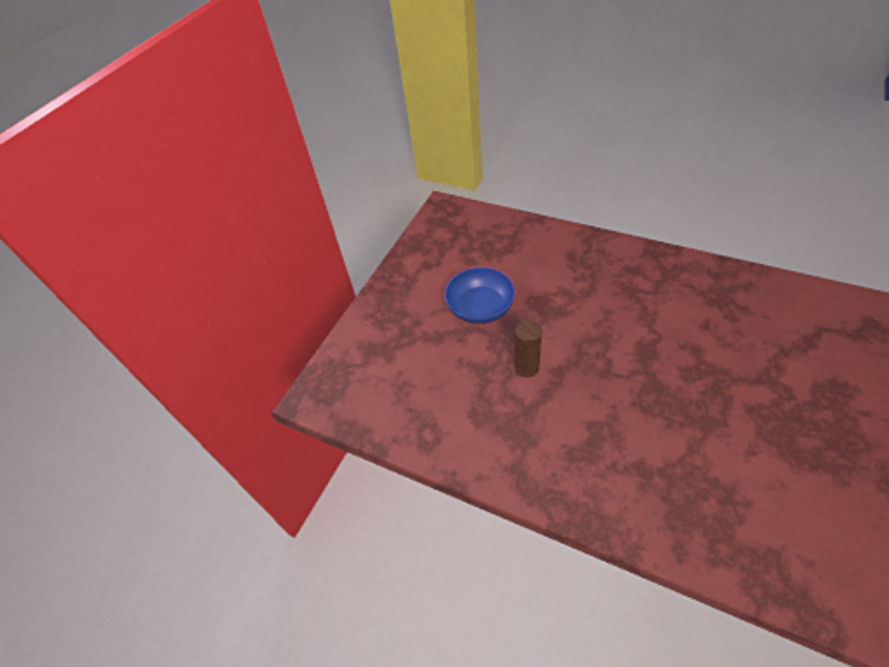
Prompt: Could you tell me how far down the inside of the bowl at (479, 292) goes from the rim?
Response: 2.8 cm

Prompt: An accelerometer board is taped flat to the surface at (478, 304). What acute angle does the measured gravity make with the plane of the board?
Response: 90 deg

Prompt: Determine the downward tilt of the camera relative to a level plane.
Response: 52 deg

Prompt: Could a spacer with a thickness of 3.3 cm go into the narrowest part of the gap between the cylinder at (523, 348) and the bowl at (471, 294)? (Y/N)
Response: Y

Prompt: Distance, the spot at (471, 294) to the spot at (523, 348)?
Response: 18.9 cm

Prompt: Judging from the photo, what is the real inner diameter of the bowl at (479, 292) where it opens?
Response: 10.6 cm

